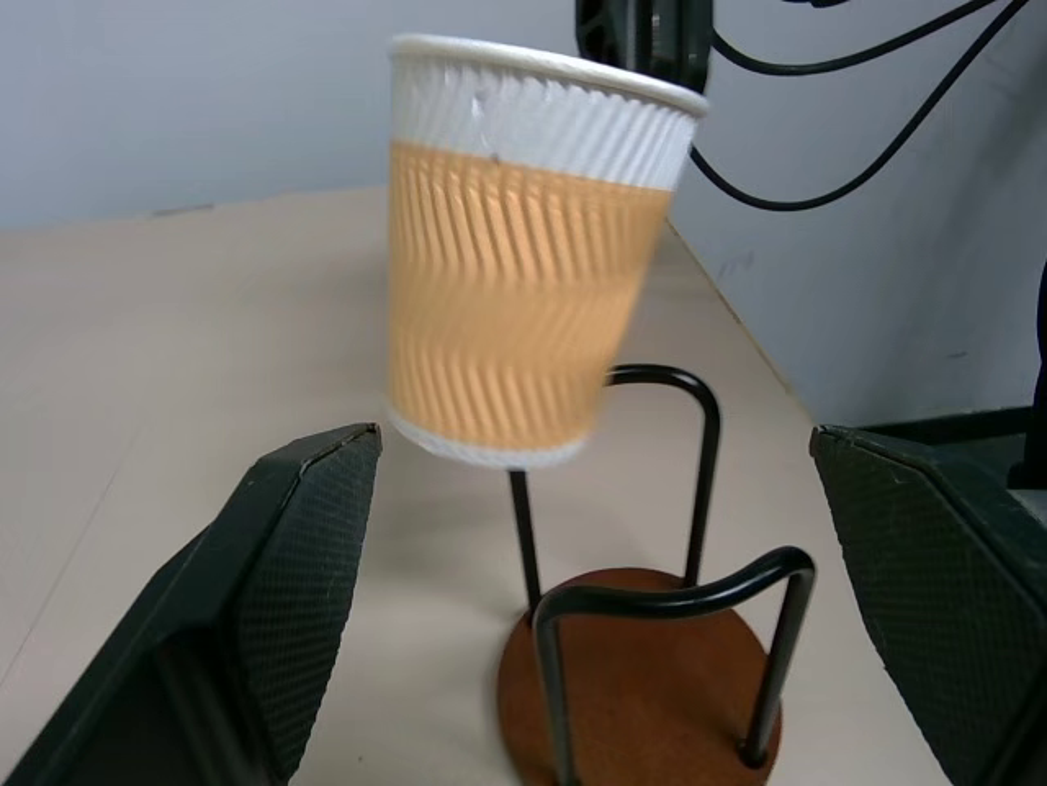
gripper opening for the cup = 2.5 in
depth to the cup = 5.4 in
the cup max extent = 3.9 in
